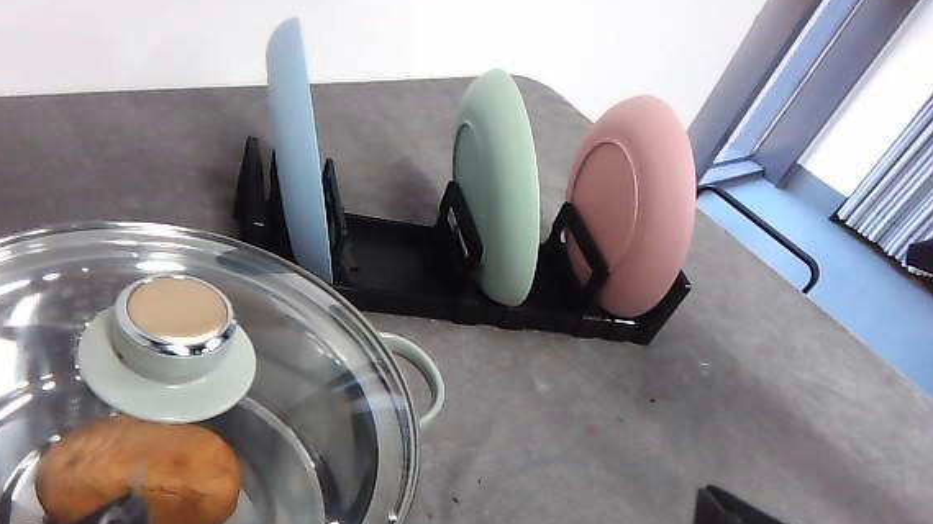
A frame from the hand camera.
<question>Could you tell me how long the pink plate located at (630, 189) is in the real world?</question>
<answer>0.176m.</answer>
